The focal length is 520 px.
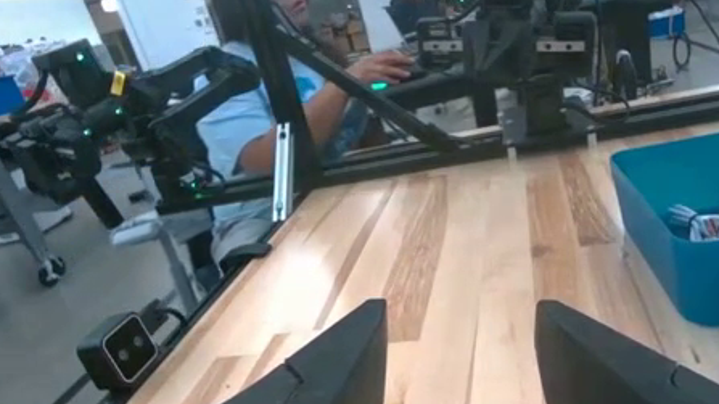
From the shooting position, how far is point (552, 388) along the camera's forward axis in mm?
90

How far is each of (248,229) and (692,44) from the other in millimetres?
3677

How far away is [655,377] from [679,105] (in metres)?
0.757

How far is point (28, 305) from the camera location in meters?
2.702

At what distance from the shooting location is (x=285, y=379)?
0.229 ft

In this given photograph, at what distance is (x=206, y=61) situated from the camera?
848 mm

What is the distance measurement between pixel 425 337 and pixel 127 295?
2396 mm

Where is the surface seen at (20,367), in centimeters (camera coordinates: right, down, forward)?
(-130.0, 64.2, 210.7)

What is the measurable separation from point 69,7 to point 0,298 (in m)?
2.229

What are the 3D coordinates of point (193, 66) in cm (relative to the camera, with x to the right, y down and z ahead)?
(-25.4, -20.9, 85.1)

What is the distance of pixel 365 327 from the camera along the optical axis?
0.089 meters

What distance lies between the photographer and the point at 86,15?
4.107 meters

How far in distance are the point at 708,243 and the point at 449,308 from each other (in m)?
0.194

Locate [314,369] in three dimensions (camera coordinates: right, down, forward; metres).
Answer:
(-0.006, 0.023, 0.072)

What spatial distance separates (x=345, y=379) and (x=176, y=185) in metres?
0.868

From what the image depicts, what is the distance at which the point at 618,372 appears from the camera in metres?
0.068

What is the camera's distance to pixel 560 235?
47.1cm

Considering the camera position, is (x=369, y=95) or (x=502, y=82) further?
(x=369, y=95)

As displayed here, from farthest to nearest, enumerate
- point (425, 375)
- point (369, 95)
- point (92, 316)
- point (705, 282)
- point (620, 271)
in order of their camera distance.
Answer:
point (92, 316) > point (369, 95) > point (620, 271) > point (425, 375) > point (705, 282)

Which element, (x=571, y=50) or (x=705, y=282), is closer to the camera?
(x=705, y=282)

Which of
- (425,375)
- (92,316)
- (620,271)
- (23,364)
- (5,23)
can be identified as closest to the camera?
(425,375)

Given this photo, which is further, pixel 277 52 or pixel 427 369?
pixel 277 52

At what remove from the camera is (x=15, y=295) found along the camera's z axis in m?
2.882
